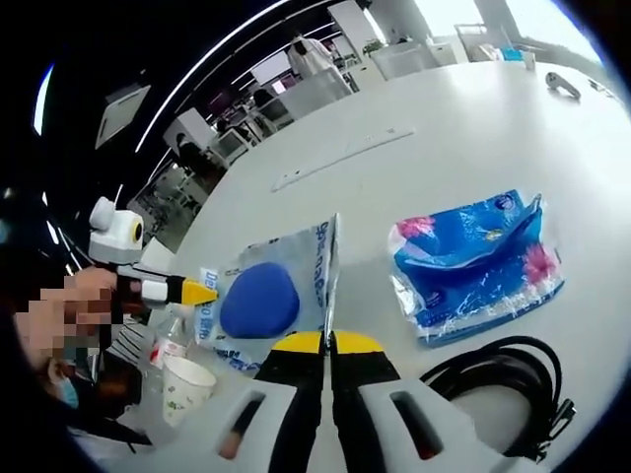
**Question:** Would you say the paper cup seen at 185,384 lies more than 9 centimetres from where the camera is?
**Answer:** Yes.

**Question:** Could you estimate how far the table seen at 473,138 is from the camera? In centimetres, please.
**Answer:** Close to 21.6 centimetres.

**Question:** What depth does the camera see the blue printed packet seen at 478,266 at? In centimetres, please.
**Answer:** Somewhere near 11.4 centimetres.

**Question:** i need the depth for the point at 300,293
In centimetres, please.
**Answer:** 15.8 centimetres or so.

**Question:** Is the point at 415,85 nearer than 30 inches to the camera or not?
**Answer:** Yes.

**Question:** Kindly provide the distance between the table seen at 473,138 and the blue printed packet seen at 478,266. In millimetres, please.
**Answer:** Best guess: 221 millimetres.

